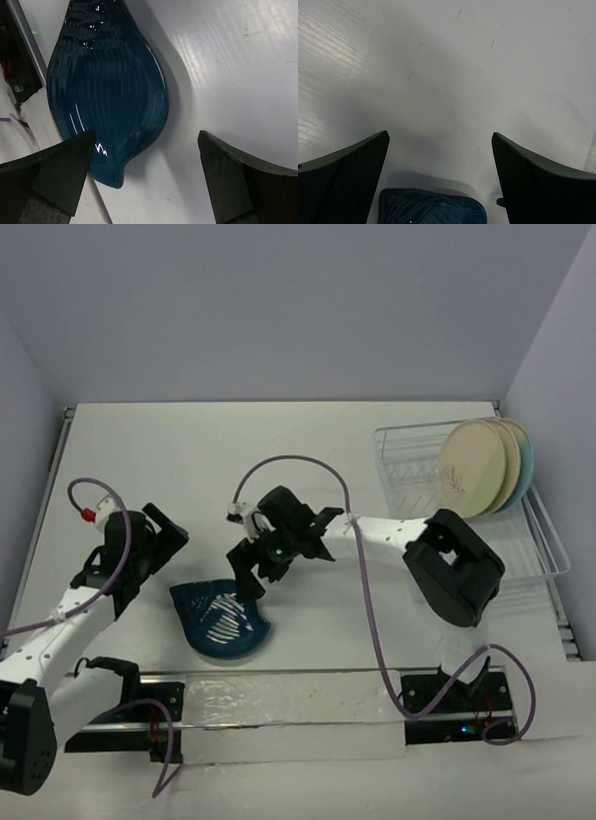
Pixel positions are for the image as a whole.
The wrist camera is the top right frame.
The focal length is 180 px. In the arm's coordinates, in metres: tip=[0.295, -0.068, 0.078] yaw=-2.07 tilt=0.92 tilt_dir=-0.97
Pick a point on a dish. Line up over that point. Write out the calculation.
Dish: at (433, 208)
Spot straight below the gripper: (410, 123)
Offset right in the image ≈ 0.017 m
Offset up in the image ≈ -0.096 m
Image right, in the arm's axes = (cos(yaw), sin(yaw)) = (cos(-2.07), sin(-2.07)) = (-0.479, -0.878)
Image up, in the arm's axes = (-sin(yaw), cos(yaw)) = (0.878, -0.479)
Move = offset right * image right + offset up * image up = 0.017 * (-0.479, -0.878) + (-0.096) * (0.878, -0.479) = (-0.092, 0.031) m
Goal = tip + move = (0.295, -0.068) + (-0.092, 0.031) = (0.203, -0.037) m
Length of the move = sqrt((-0.092)^2 + 0.031^2) = 0.097 m
Lined up already (within 0.02 m)? 0.097 >= 0.02, so no
